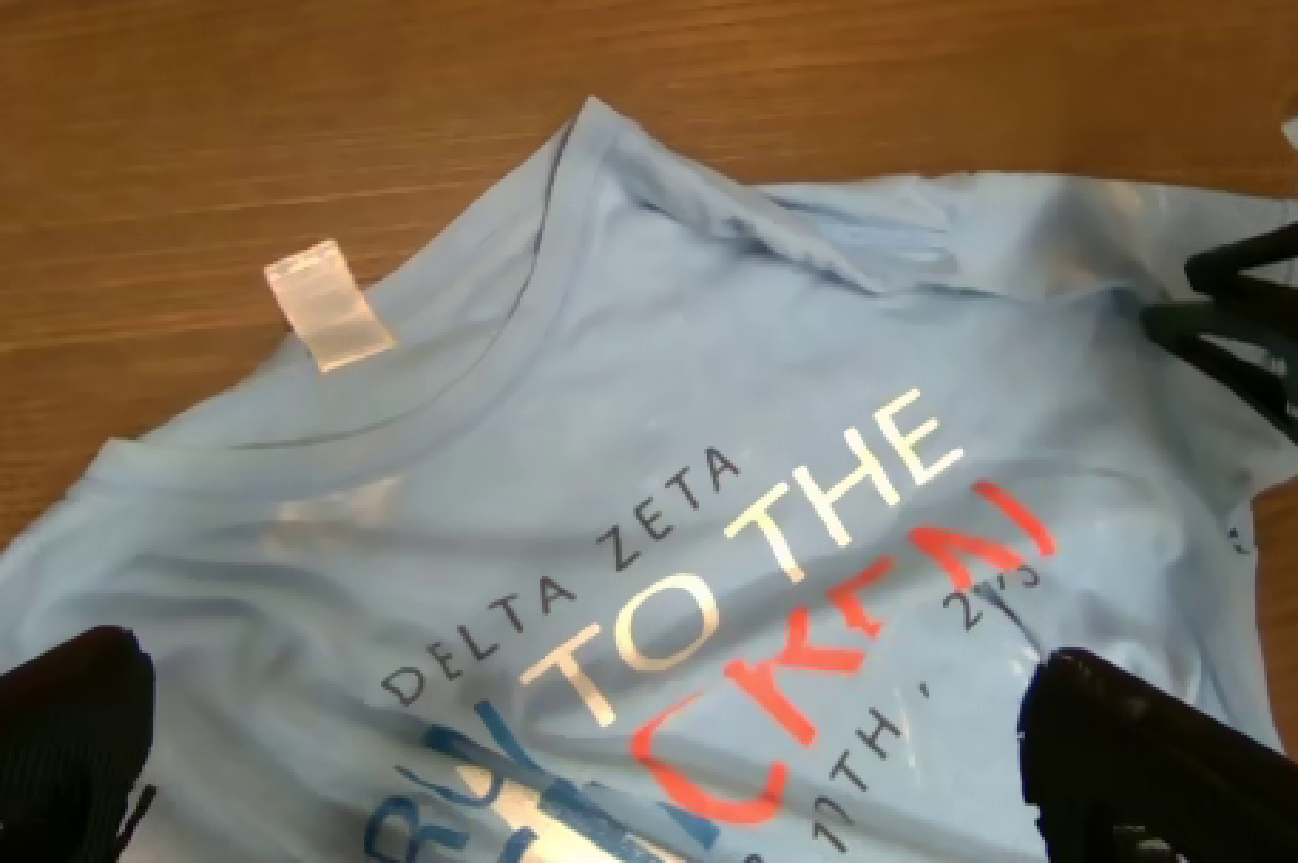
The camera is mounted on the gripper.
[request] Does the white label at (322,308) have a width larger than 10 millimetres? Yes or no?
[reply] Yes.
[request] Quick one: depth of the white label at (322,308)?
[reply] About 32.3 centimetres.
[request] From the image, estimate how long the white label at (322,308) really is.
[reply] About 4.5 centimetres.
